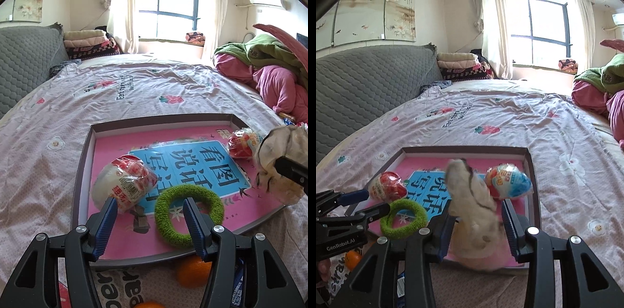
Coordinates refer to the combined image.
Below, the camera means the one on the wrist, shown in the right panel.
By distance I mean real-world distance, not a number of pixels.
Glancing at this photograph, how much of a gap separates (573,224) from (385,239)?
0.219 metres

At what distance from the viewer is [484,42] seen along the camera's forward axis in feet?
6.540

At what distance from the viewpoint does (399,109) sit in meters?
0.738

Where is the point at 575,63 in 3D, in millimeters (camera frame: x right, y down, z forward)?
(1918, -1776, 1803)

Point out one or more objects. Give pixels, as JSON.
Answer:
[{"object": "cream plush toy", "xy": [472, 204]}]

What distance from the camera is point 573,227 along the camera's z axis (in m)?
0.146

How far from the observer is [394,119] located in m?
0.608

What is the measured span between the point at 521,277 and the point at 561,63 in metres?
3.006

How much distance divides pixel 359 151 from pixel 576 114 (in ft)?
2.755

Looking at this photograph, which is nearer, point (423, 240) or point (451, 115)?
point (423, 240)

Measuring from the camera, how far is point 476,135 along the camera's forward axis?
0.404 meters

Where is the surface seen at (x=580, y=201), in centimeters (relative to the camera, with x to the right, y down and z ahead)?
(18.0, 7.4, 17.7)

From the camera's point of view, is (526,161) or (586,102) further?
(586,102)

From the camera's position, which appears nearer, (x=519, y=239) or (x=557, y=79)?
(x=519, y=239)

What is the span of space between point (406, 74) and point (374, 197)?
121.7cm

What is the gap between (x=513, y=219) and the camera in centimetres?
8.3

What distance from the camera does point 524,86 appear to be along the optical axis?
1.077 metres

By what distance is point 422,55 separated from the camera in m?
1.264
